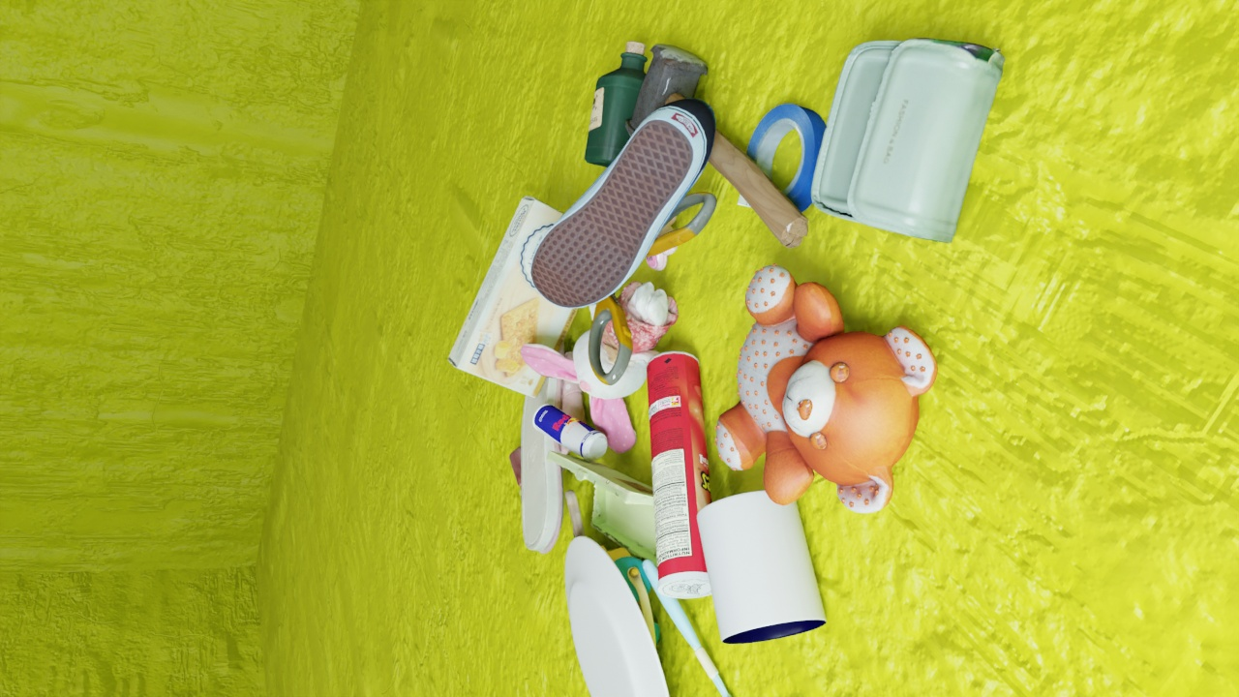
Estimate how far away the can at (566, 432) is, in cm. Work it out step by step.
Opposite edges: (535, 414), (605, 453)
Real span ≈ 8.6 cm
Span in pixels = √((605 - 535)² + (453 - 414)²) = 80 px
Focal length ≈ 890 px
Depth = focal length × real span / span in pixels = 890 × 8.6 / 80 = 95.7 cm
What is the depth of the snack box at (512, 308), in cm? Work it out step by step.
Opposite edges: (561, 213), (485, 379)
Real span ≈ 20.9 cm
Span in pixels = √((561 - 485)² + (379 - 213)²) = 183 px
Depth = focal length × real span / span in pixels = 890 × 20.9 / 183 = 101.6 cm
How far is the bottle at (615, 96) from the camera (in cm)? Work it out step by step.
Opposite edges: (630, 41), (598, 165)
Real span ≈ 13.7 cm
Span in pixels = √((630 - 598)² + (165 - 41)²) = 128 px
Depth = focal length × real span / span in pixels = 890 × 13.7 / 128 = 95.3 cm
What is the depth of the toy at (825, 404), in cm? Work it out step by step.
Opposite edges: (840, 306), (769, 497)
Real span ≈ 14.5 cm
Span in pixels = √((840 - 769)² + (497 - 306)²) = 204 px
Depth = focal length × real span / span in pixels = 890 × 14.5 / 204 = 63.3 cm
